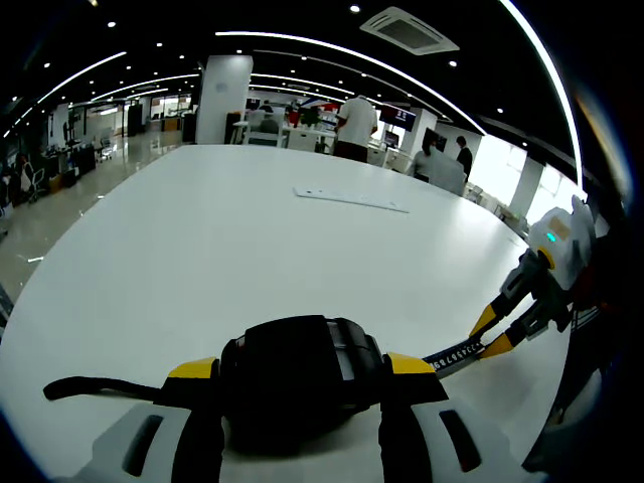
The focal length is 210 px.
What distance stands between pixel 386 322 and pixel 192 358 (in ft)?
0.59

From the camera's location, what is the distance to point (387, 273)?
10.38 inches

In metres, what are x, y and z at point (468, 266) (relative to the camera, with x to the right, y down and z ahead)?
(0.304, 0.022, 0.333)

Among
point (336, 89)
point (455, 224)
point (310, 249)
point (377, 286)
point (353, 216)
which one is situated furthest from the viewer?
point (336, 89)

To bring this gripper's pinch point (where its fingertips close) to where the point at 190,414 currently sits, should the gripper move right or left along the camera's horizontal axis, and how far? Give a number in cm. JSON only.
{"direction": "left", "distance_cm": 4.5}

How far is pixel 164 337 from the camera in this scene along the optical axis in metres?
0.14

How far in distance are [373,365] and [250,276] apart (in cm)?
16.5

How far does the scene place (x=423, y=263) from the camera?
0.30 meters

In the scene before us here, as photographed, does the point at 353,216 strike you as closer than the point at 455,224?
Yes

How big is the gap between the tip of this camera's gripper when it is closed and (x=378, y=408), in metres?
0.08

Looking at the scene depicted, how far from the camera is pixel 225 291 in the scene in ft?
0.63

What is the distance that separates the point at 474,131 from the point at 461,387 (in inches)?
291.92

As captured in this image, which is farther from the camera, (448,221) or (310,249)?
(448,221)

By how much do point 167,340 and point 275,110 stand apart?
3012 mm

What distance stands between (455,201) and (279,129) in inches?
96.45

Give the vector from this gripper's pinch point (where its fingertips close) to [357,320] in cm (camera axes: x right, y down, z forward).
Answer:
(4.1, 0.5, 8.0)

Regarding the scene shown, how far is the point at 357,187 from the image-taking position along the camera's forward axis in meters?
0.54

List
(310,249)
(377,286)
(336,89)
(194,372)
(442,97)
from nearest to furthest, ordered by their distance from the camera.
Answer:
(194,372)
(377,286)
(310,249)
(442,97)
(336,89)

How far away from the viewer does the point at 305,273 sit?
0.23 meters

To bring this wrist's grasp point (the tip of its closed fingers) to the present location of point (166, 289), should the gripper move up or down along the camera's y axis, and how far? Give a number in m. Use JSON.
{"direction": "up", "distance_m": 0.025}

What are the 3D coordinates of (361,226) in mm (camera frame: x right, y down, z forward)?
(85, -48, 354)

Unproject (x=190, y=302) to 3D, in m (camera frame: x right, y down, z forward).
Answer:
(-0.112, 0.044, 0.172)

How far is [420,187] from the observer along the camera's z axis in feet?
2.57

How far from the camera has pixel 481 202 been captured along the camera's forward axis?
12.243 ft

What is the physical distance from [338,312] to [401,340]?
7.0 centimetres

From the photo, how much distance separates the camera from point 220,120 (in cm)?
398.3

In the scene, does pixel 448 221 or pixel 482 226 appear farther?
pixel 482 226
